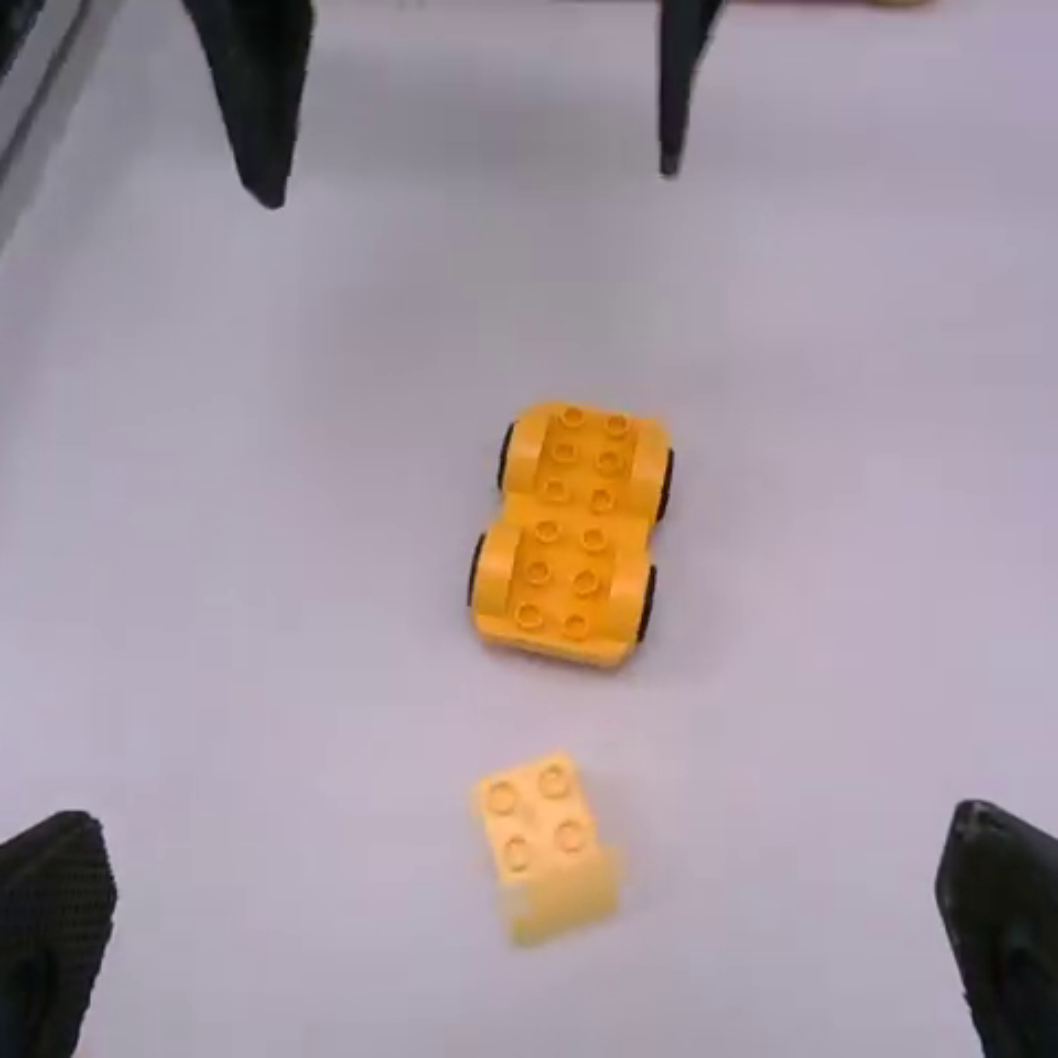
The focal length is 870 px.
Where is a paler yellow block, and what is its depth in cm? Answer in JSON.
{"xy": [560, 876], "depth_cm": 25.0}
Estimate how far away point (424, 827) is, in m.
0.27
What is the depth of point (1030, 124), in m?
0.42
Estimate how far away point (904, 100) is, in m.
0.43
